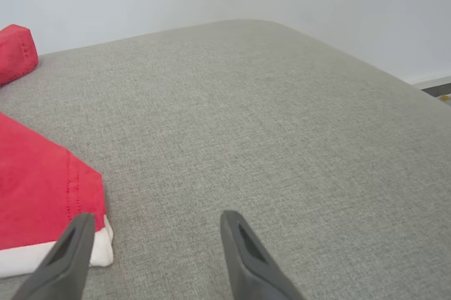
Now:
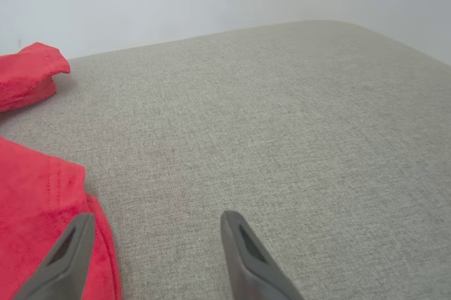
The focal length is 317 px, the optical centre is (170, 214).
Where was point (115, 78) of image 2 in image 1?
[41, 79]
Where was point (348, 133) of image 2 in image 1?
[247, 120]
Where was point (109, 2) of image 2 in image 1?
[42, 6]
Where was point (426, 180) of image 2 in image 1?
[307, 156]
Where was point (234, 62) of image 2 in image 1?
[156, 60]
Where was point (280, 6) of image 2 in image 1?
[210, 7]
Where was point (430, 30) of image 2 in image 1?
[350, 27]
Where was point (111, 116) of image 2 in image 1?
[33, 115]
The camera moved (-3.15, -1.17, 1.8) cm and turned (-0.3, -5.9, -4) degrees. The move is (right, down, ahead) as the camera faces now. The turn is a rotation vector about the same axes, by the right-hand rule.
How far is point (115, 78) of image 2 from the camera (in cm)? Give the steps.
Same point in image 1: (41, 79)
Lens distortion: small
Without the rotation = (41, 79) rotated by (0.3, 5.9, 4) degrees = (87, 74)
Disparity in x = 87 - 115 = -28 px
Pixels from centre = 87 - 170 = -83 px
Depth = (focal length * move right - pixels from centre * move ahead) / disparity = (317 * (-3.15) - (-83) * 1.8) / (-28) = (-998.55 - (-149.4)) / (-28) = -849.15 / (-28) = 30.3 cm
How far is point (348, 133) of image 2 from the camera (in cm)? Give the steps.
Same point in image 1: (247, 120)
Lens distortion: small
Without the rotation = (247, 120) rotated by (0.3, 5.9, 4) degrees = (289, 122)
Disparity in x = 289 - 348 = -59 px
Pixels from centre = 289 - 170 = 119 px
Depth = (focal length * move right - pixels from centre * move ahead) / disparity = (317 * (-3.15) - 119 * 1.8) / (-59) = (-998.55 - 214.2) / (-59) = -1212.75 / (-59) = 20.6 cm
